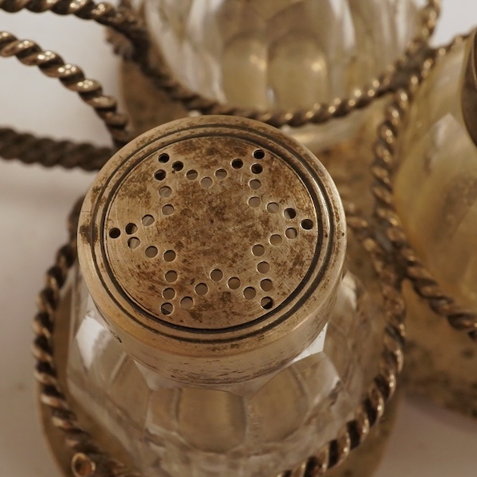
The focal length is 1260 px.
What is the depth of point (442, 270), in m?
0.208
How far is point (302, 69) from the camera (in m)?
0.224
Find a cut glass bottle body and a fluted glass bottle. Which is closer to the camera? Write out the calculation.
Cut glass bottle body: pixel (224, 412), depth ≈ 18.6 cm
Fluted glass bottle: pixel (218, 306), depth ≈ 16.1 cm
Compare the depths: 16.1 < 18.6
Answer: fluted glass bottle
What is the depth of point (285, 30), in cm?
21.9
